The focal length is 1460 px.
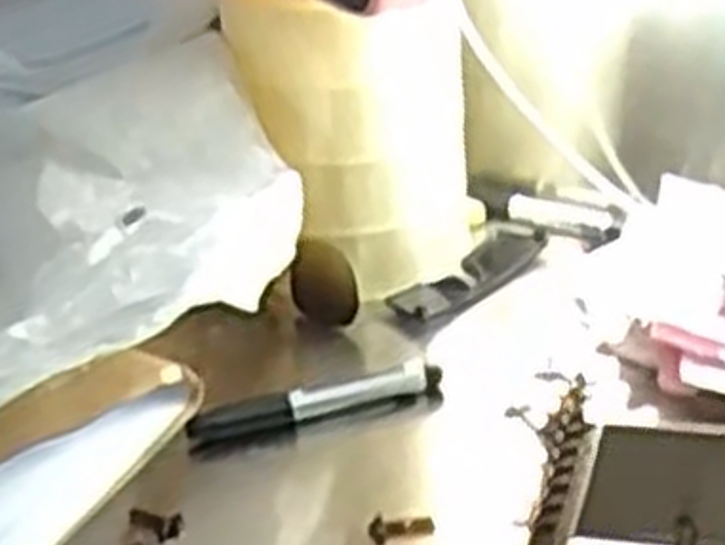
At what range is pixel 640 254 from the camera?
81.8 centimetres

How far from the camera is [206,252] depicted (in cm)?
71.0

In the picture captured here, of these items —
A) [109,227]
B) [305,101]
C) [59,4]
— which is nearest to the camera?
[109,227]

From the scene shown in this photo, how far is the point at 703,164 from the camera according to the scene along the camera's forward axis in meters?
0.910

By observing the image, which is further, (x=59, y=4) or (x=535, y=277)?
(x=59, y=4)

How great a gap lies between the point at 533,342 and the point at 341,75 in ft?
0.611

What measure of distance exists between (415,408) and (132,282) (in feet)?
0.583

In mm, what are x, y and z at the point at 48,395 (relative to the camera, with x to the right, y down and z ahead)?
(-160, 63, 755)

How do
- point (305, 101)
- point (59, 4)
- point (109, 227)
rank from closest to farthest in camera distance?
point (109, 227) < point (305, 101) < point (59, 4)

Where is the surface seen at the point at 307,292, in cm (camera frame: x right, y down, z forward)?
(-3.2, 1.1, 84.9)

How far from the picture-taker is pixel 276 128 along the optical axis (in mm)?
825

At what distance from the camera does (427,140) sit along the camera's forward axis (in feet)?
2.835

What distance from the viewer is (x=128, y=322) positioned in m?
0.680

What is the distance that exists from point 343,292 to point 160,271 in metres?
0.178

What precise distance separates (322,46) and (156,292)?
178 mm

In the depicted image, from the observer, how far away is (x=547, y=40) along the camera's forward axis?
0.982 meters

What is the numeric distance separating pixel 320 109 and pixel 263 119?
0.033 meters

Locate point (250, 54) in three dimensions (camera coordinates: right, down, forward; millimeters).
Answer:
(-64, -124, 829)

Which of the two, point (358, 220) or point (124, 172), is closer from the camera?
point (124, 172)

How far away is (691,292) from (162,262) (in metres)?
0.279

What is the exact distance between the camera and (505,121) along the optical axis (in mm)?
1007

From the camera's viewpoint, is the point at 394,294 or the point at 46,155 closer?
the point at 46,155

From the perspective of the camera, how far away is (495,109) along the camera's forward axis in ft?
3.278
